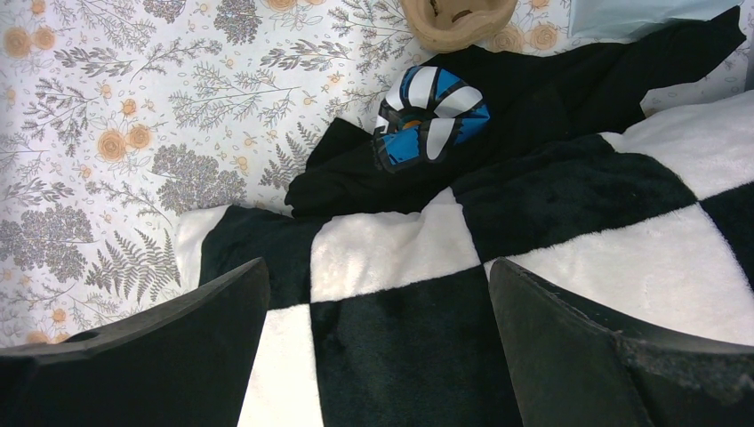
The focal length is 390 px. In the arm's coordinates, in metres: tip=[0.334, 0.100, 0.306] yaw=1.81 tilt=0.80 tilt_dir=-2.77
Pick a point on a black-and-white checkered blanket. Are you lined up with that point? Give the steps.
Black-and-white checkered blanket: pixel (619, 211)
Spot straight below the gripper: (409, 222)
Offset right in the picture ≈ 0.149 m
Offset up in the picture ≈ 0.013 m
Picture right, in the arm's axes = (cos(yaw), sin(yaw)) = (cos(1.81), sin(1.81)) = (-0.237, 0.972)
Picture up, in the arm's axes = (-sin(yaw), cos(yaw)) = (-0.972, -0.237)
Move = offset right · picture right + offset up · picture up = 0.149 · (-0.237, 0.972) + 0.013 · (-0.972, -0.237) = (-0.048, 0.142) m
New position = tip + move = (0.334, 0.100) + (-0.048, 0.142) = (0.286, 0.242) m
Length of the move = √((-0.048)² + 0.142²) = 0.150 m
Lined up (within 0.02 m)? 0.150 ≥ 0.02, so no
